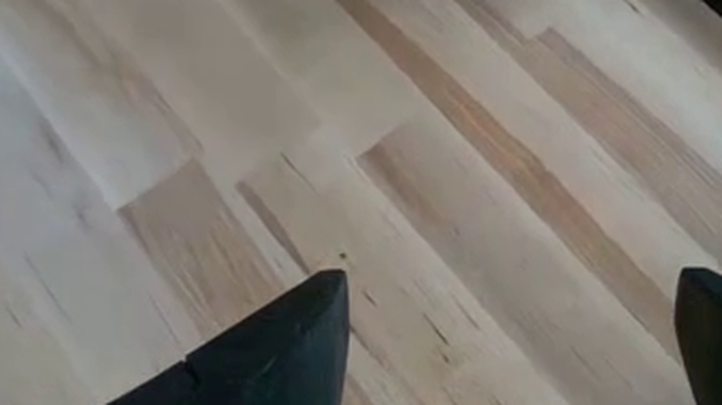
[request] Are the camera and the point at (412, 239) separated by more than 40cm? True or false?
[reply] false
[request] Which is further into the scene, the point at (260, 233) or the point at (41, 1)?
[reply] the point at (41, 1)
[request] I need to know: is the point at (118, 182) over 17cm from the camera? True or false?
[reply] true
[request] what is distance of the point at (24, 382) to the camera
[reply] ~28.0cm
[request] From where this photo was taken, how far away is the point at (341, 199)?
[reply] ~29.6cm
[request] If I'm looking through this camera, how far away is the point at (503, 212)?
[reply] ~28.8cm
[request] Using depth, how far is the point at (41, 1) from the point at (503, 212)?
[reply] ~23.6cm
